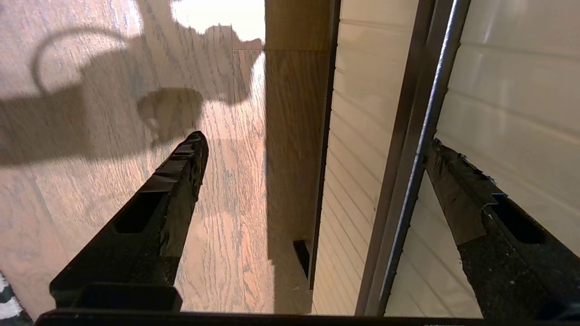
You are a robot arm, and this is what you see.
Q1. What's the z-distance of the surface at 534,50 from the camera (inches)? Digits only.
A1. 3.9

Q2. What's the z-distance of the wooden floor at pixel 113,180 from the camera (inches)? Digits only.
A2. 15.7

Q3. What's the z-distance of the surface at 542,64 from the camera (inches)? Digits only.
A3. 3.8

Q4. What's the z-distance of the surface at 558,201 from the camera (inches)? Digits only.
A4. 3.8

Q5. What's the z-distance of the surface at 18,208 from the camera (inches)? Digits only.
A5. 15.0

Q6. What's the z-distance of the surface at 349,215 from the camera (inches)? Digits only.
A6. 11.1

